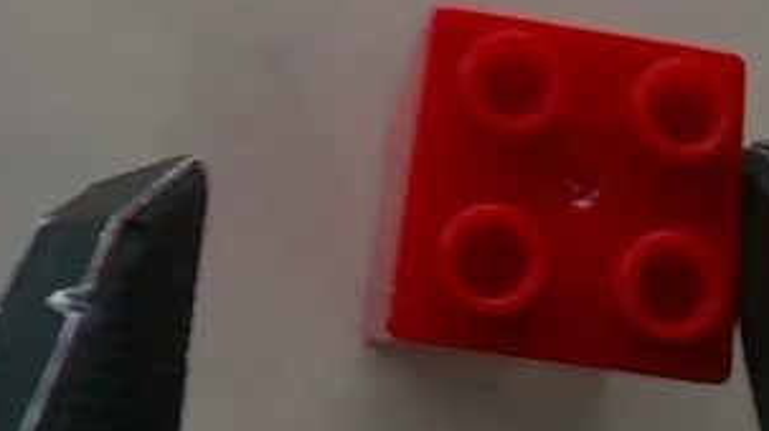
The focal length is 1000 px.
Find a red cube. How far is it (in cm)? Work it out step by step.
Location: (562, 226)
Opposite edges: (397, 171), (739, 216)
Span in the image = sqrt((739 - 397)^2 + (216 - 171)^2) = 345 px
Actual span: about 3.3 cm
Distance = focal length * actual span / span in the image = 1000 * 3.3 / 345 = 9.6 cm
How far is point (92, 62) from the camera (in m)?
0.12
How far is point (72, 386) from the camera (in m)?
0.07
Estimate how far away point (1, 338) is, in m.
0.07
